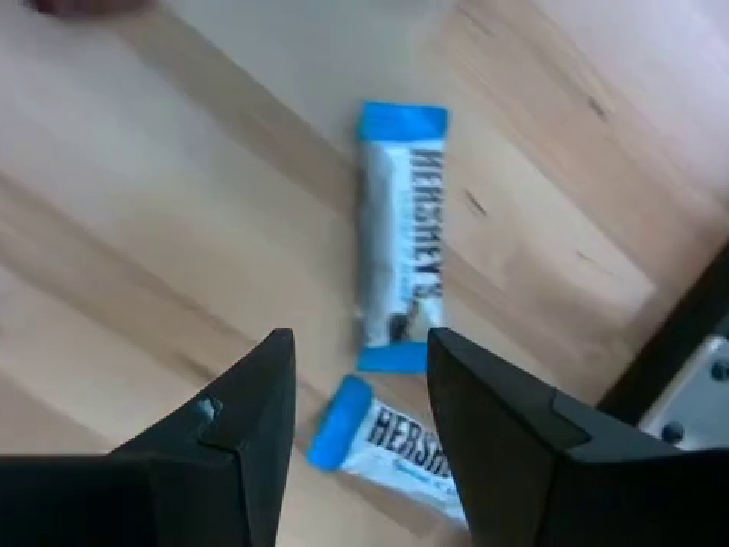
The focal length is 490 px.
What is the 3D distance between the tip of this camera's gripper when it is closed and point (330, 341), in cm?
7.5

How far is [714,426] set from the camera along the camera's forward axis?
0.651ft

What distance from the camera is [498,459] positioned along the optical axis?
76 mm

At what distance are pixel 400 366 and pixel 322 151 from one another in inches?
3.19

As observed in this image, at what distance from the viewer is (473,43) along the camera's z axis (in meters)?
0.178

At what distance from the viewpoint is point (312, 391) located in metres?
0.184

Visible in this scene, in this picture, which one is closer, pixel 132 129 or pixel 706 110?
pixel 132 129

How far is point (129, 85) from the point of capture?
0.155 metres

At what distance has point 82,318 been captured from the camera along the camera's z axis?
0.162 m

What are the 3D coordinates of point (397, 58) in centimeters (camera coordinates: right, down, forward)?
(1.1, -7.5, 17.3)

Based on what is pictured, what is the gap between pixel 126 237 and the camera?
0.161 metres

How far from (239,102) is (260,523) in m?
0.134

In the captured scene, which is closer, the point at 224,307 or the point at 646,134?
the point at 224,307

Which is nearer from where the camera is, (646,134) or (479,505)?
(479,505)

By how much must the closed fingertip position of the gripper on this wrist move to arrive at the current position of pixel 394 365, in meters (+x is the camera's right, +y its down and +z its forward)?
(0.008, 0.015, 0.069)

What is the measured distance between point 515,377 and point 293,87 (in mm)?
126

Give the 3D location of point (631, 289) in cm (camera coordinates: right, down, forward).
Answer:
(10.7, 0.6, 20.7)

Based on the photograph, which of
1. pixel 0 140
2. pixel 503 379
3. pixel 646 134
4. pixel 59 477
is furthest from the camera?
pixel 646 134

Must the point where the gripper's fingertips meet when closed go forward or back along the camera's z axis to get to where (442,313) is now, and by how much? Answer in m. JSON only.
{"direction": "forward", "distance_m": 0.072}

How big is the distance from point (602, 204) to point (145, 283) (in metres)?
0.173

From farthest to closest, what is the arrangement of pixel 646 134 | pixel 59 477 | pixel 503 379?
pixel 646 134, pixel 503 379, pixel 59 477

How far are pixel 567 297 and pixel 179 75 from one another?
164 millimetres

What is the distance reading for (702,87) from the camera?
200 millimetres

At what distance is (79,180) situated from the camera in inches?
6.12

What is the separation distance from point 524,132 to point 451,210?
1.56 inches

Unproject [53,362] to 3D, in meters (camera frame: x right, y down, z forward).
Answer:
(-0.107, 0.030, 0.162)

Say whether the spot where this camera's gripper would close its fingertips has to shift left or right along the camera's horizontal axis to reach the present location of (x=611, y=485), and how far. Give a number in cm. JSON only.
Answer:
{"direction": "right", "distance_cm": 2.3}
